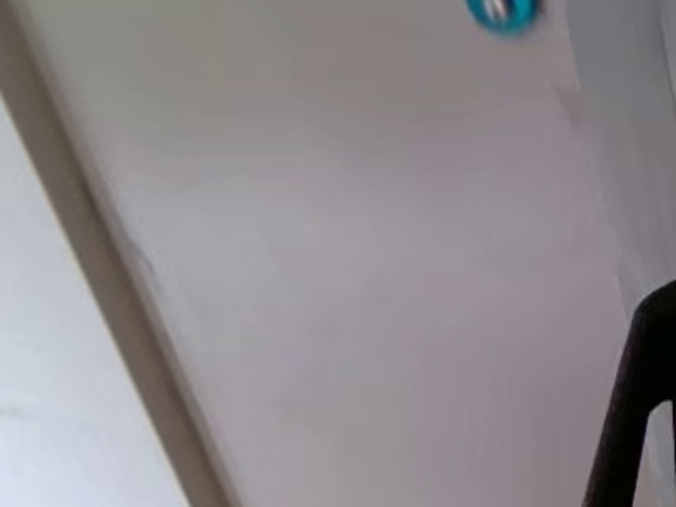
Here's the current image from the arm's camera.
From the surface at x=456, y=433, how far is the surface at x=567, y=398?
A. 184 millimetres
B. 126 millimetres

B.

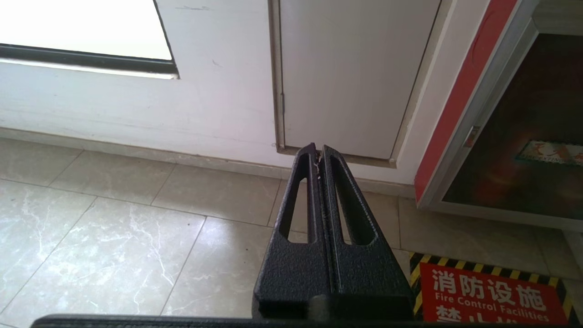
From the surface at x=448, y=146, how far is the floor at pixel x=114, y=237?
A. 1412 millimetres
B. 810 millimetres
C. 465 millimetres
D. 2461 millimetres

A.

